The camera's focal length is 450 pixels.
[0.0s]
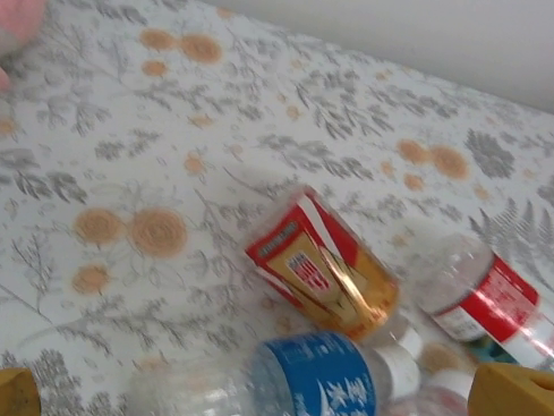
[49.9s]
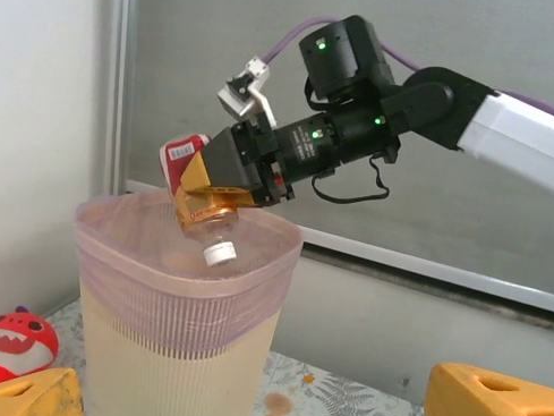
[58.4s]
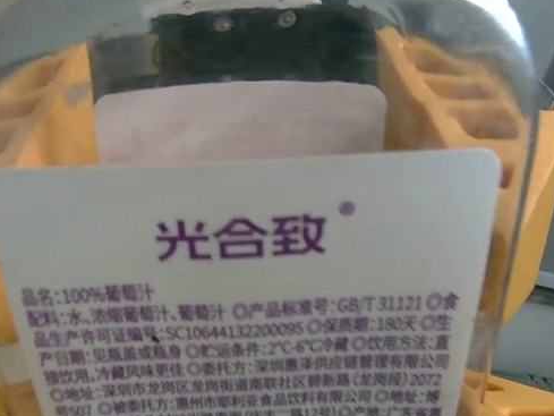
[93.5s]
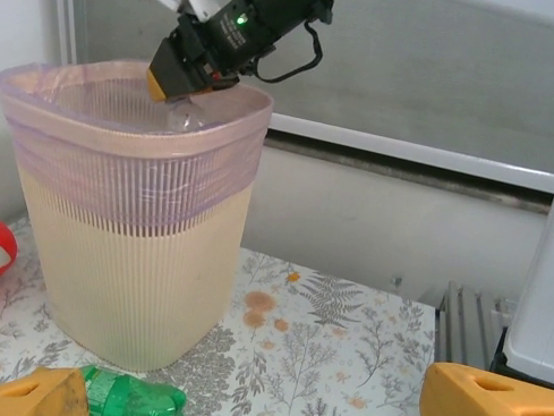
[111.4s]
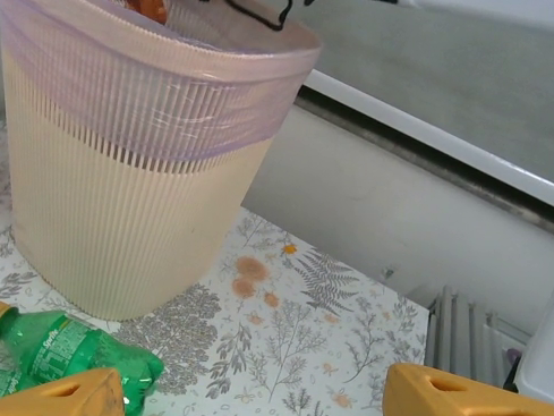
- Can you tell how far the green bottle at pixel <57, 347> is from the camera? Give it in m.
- 0.342 meters
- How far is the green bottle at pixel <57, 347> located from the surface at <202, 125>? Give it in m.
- 0.212 meters
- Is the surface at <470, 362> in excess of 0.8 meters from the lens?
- no
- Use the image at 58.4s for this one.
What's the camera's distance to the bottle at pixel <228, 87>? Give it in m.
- 0.048 meters
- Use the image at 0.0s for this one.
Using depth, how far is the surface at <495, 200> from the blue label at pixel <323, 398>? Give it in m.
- 0.305 meters
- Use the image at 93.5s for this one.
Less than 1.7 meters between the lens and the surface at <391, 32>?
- yes
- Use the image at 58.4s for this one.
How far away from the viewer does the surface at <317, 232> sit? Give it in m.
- 0.051 meters
